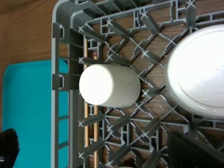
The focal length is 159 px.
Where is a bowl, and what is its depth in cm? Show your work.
Pixel: (211, 71)
Endpoints: (207, 27), (207, 117)
Apparent size = 117 - 27 = 90 px
Physical size ≈ 9.9 cm
Distance = focal length × physical size / apparent size = 159 × 9.9 / 90 = 17.5 cm
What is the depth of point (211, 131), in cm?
23.5
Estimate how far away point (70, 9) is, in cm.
30.0
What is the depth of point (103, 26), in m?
0.326
